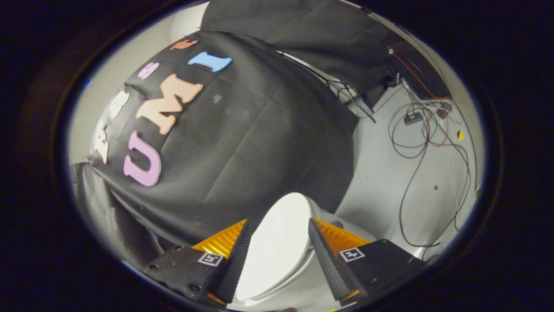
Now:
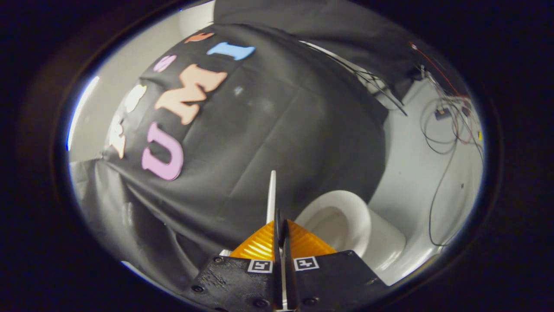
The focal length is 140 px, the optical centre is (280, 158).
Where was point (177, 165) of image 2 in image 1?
[155, 173]
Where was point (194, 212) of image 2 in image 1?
[174, 217]
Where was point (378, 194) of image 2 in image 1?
[347, 199]
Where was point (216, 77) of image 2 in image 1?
[192, 88]
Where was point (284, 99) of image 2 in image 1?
[253, 111]
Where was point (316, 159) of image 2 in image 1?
[282, 168]
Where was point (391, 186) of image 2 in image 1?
[359, 191]
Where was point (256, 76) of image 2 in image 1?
[229, 89]
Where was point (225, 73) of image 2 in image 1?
[201, 85]
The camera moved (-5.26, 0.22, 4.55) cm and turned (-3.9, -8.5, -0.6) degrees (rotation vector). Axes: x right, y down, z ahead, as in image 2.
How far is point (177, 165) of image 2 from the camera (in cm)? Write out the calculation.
In image 1: (155, 173)
Lens distortion: too large to triangulate
Depth by eye ≈ 62.0 cm
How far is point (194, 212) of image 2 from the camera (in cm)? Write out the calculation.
In image 1: (174, 217)
Lens distortion: too large to triangulate
Depth by eye ≈ 62.5 cm
